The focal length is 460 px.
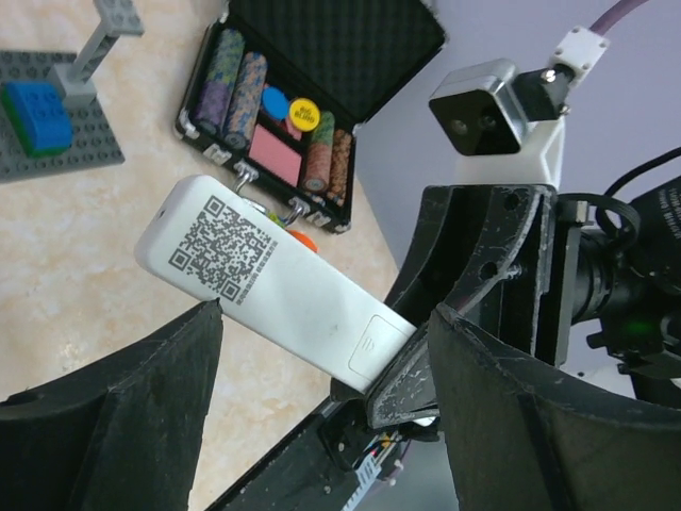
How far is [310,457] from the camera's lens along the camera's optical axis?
57.0 cm

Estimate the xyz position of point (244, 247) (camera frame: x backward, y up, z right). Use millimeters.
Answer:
(-149, 3, -32)

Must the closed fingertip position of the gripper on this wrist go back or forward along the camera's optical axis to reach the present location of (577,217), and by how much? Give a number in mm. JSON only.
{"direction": "forward", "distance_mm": 57}

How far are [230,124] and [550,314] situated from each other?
18.94 inches

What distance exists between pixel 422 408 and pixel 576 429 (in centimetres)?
13.9

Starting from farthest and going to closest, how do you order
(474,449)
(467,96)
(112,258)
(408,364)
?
(112,258) → (467,96) → (408,364) → (474,449)

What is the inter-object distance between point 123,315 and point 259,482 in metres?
0.238

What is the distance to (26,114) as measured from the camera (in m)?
0.393

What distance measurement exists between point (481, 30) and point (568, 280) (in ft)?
2.018

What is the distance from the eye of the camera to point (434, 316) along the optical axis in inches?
5.47

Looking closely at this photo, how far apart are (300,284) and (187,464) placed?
2.74 inches

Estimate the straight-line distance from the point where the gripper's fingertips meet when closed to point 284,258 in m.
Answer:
0.024

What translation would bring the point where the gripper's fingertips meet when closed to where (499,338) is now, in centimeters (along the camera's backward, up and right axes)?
(-6.9, -1.9, 8.1)

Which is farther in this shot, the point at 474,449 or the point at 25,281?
the point at 25,281

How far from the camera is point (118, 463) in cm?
7.5

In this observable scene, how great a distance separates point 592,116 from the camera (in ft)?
2.185

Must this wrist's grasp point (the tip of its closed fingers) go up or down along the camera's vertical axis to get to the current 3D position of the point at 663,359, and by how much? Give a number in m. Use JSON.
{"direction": "down", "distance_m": 0.043}

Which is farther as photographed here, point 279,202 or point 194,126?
point 279,202

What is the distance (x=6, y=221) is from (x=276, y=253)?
1.203 ft

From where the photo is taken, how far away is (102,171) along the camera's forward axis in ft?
1.564

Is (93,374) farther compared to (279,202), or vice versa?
(279,202)

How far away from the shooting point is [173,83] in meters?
0.585

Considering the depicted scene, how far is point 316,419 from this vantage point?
1.963 feet

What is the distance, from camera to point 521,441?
0.080 meters

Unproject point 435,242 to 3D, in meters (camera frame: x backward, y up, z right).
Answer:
(-0.235, 0.007, 0.048)

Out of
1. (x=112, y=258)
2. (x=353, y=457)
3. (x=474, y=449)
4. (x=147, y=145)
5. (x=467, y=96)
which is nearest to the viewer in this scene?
(x=474, y=449)

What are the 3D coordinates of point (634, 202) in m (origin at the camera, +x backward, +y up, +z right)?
(-0.251, 0.028, 0.157)
